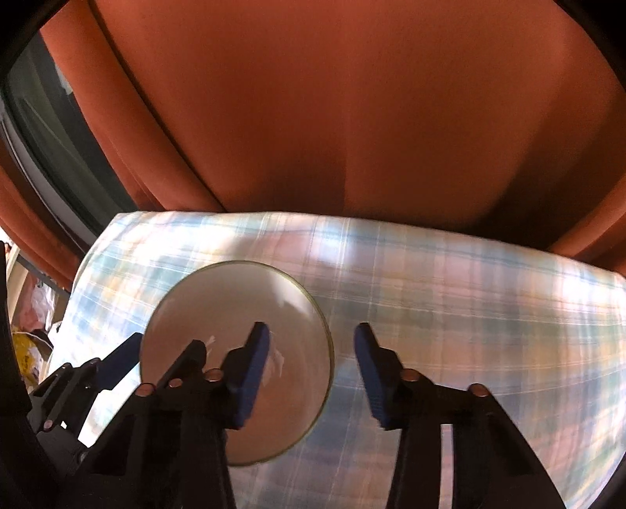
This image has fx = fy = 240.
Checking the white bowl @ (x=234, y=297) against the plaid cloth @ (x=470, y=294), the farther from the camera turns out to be the plaid cloth.
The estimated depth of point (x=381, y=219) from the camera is 25.7 cm.
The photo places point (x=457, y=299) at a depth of 18.7 cm.
